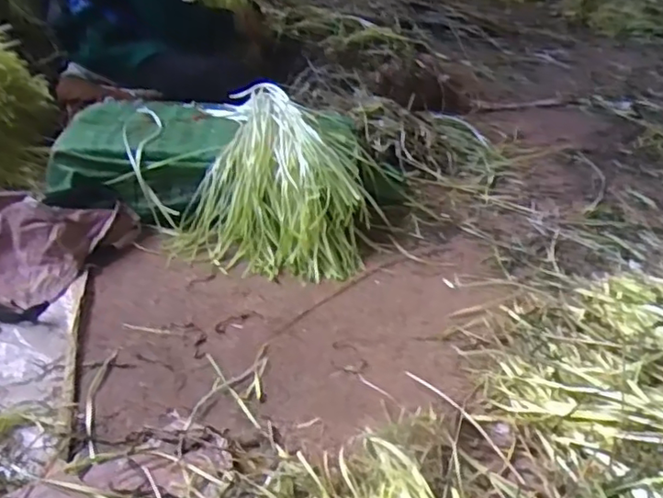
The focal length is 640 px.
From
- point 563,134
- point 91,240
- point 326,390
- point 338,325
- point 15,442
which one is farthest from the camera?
point 563,134

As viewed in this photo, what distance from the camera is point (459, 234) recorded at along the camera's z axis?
56.82 inches

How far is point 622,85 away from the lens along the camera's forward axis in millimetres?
2442

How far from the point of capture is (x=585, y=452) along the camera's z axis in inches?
33.10

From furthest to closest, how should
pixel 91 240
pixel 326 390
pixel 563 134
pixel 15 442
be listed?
pixel 563 134 > pixel 91 240 > pixel 326 390 > pixel 15 442

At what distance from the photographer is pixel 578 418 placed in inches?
34.51

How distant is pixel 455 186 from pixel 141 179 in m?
0.785

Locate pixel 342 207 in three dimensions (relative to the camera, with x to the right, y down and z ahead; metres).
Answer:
(0.024, -0.087, 1.334)

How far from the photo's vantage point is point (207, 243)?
130.6cm

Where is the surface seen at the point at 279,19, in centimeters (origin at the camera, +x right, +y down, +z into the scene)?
(-18.6, -82.1, 229.7)

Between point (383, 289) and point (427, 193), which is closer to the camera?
point (383, 289)

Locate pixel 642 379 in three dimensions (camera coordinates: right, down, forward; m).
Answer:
(0.450, 0.188, 0.927)

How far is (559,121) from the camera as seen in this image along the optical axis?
6.989ft

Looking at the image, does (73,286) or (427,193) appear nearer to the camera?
(73,286)

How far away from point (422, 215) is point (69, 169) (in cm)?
78.3

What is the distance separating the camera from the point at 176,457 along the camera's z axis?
0.857 m

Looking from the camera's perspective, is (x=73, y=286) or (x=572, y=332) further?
(x=73, y=286)

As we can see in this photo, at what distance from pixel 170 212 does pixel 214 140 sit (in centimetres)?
22.5

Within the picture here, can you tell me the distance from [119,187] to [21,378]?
455 mm

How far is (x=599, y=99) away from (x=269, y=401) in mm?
1851

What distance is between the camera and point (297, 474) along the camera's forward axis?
836mm

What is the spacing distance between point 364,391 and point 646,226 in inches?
35.29

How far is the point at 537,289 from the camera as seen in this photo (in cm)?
123.7
